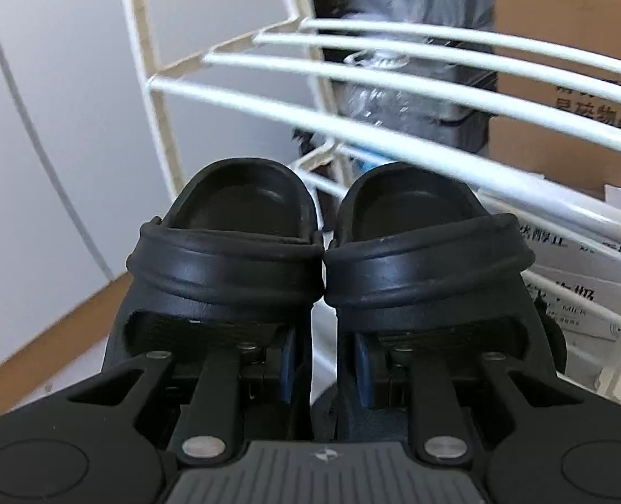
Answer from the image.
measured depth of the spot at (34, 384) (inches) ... 21.2
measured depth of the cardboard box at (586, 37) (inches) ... 14.7
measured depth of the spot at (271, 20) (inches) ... 22.4
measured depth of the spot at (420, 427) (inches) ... 2.5
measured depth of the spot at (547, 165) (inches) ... 20.4
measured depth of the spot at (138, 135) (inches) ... 20.2
